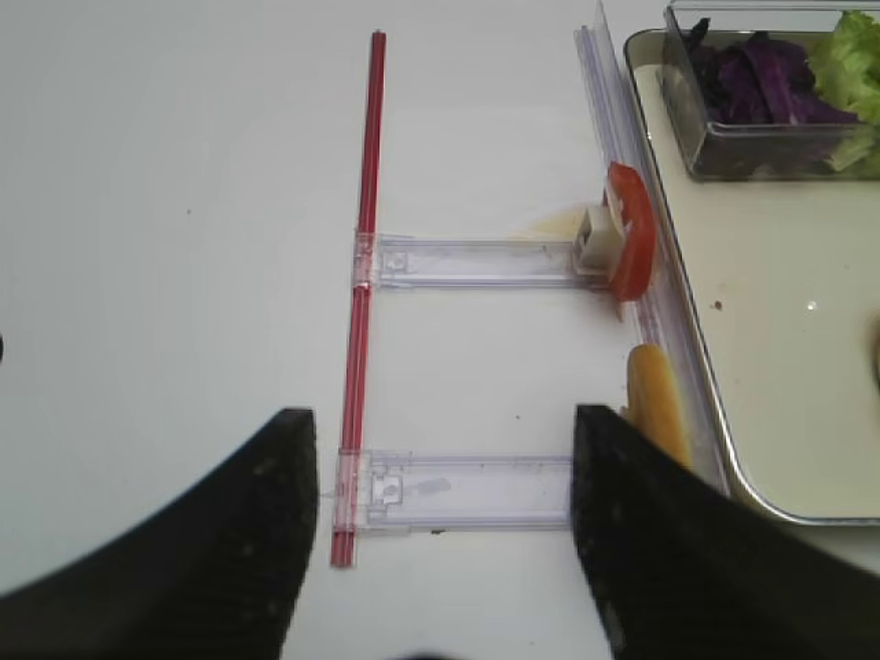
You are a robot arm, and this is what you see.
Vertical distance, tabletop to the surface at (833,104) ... 36 mm
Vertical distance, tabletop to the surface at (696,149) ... 22 mm
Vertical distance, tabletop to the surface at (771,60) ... 41 mm
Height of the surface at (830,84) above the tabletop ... 35 mm
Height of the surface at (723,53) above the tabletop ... 31 mm
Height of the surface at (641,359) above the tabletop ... 75 mm
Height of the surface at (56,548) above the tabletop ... 0 mm
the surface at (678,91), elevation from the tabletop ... 21 mm
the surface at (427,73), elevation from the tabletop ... 0 mm
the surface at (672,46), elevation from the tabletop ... 28 mm
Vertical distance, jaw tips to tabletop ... 214 mm
